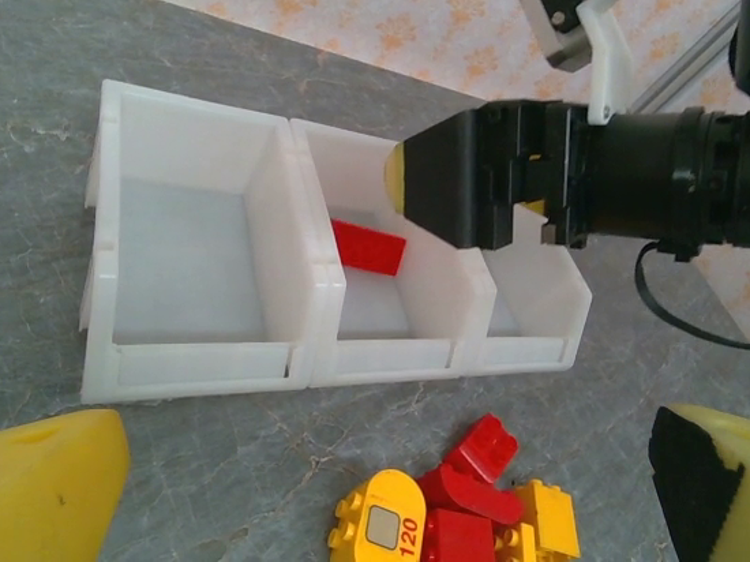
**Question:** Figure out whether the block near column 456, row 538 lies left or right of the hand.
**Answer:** Right.

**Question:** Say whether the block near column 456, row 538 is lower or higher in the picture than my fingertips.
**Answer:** Lower.

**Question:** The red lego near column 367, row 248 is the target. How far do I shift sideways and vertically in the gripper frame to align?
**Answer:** Left 1.4 centimetres / down 12.2 centimetres.

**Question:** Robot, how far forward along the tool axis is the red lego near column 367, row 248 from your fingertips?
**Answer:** Approximately 30.9 centimetres.

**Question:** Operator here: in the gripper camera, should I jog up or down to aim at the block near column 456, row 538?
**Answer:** Down.

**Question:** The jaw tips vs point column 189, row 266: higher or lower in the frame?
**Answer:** Lower.

